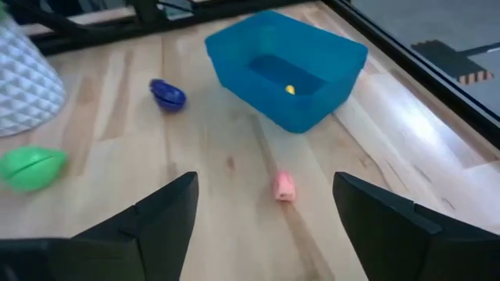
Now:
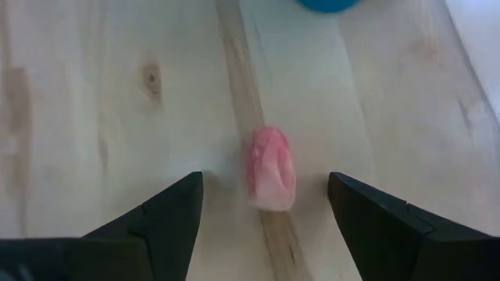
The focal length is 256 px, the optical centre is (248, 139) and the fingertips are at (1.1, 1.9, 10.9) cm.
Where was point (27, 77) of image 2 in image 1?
[176, 165]
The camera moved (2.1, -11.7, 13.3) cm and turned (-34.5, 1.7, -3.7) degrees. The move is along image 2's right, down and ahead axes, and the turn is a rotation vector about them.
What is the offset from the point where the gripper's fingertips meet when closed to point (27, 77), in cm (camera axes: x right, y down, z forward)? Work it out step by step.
In image 1: (176, 165)
Lens distortion: small
Corrected for the turn = (176, 165) rotated by (34.5, -1.7, 3.7) degrees = (161, -8)
Shift in x = 161 - 27 = 134 px
Pixels from centre = 161 - 248 = -87 px
Depth = (focal length · move right - pixels from centre · move ahead) / shift = (256 · 2.1 - (-87) · 13.3) / 134 = (537.6 - (-1157.1)) / 134 = 1694.7 / 134 = 12.6 cm
Right of the camera = (x - centre x) · depth / focal length = (27 - 248) · 12.6 / 256 = -10.9 cm
Down from the camera = (y - centre y) · depth / focal length = (77 - 139) · 12.6 / 256 = -3.1 cm
From the fingertips = (right, down, depth) - fingertips = (-10.9, -3.1, 12.6) - (1.1, 1.9, 10.9) = (-12.0, -5.0, 1.7) cm
Would closing now pinch that exact spot? no
